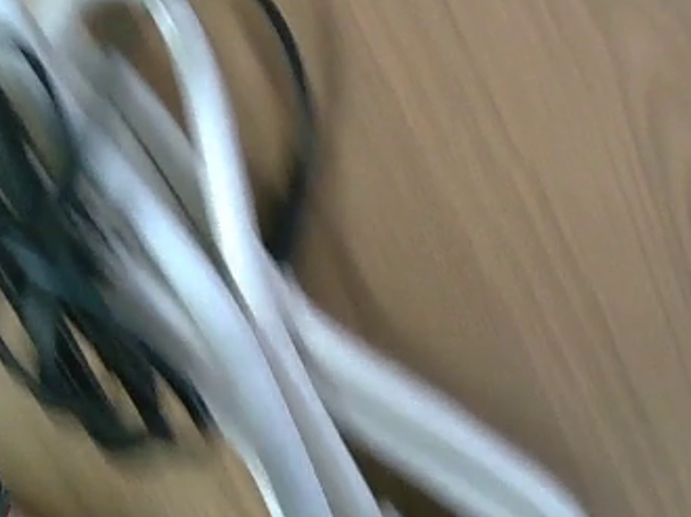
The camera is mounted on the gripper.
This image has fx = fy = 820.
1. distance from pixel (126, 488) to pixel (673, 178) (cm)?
Pixel (126, 488) and pixel (673, 178) are 13.5 cm apart.
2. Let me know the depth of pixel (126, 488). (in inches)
The range from the camera to pixel (126, 488) is 6.7 in.
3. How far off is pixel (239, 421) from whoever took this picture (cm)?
In this image, the depth of pixel (239, 421) is roughly 15.7 cm.
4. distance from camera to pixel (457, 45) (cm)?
From where the picture was taken, pixel (457, 45) is about 17.3 cm away.
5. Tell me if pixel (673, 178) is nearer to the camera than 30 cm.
yes
